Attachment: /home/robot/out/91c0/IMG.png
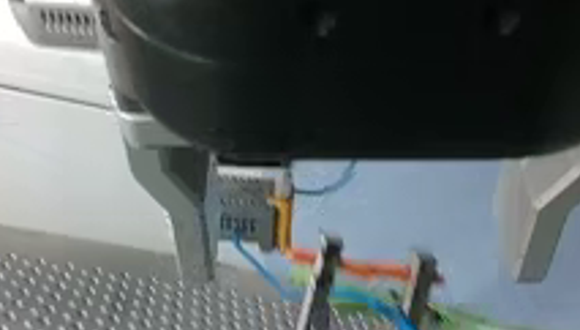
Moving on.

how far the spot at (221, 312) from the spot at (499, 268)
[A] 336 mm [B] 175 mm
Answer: A
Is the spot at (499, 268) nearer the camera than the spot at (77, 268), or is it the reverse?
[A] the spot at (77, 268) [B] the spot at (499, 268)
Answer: A
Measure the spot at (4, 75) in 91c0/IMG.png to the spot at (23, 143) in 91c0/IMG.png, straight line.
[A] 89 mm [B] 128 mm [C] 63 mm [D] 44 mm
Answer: A
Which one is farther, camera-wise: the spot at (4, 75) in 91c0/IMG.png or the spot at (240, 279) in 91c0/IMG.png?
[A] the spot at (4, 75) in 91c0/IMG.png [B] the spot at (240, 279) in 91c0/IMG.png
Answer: A
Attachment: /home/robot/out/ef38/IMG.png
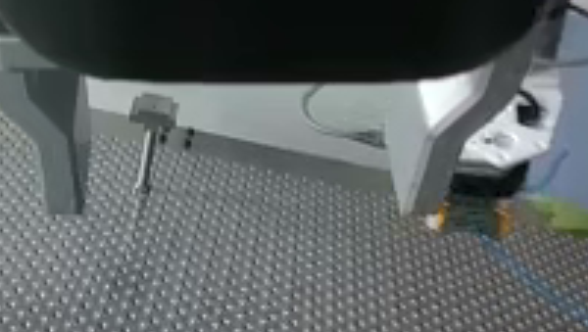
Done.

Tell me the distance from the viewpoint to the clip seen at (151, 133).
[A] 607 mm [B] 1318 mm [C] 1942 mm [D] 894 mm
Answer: D
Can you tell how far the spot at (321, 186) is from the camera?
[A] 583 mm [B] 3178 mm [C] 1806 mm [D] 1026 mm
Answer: D
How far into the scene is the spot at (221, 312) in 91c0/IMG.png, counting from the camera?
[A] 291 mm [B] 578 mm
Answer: B
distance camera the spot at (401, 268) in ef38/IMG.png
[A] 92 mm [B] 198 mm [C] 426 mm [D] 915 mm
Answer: D
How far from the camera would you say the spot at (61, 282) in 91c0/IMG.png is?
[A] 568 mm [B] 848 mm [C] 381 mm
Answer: A
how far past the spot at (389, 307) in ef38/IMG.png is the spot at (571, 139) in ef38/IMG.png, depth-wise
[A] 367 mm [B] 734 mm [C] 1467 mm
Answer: A
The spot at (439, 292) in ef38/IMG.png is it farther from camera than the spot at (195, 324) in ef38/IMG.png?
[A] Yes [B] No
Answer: A
